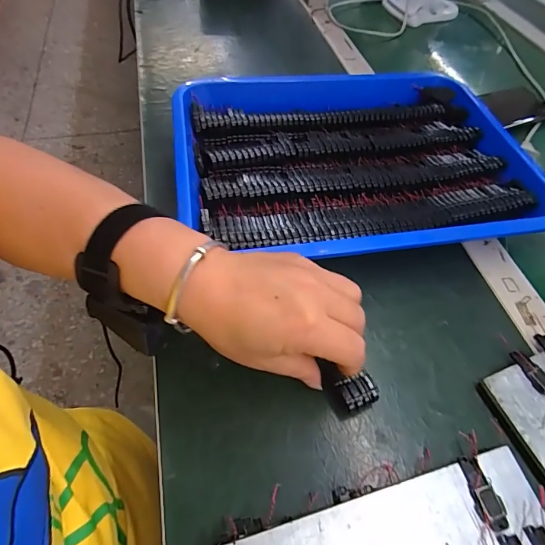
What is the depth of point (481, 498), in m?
0.242
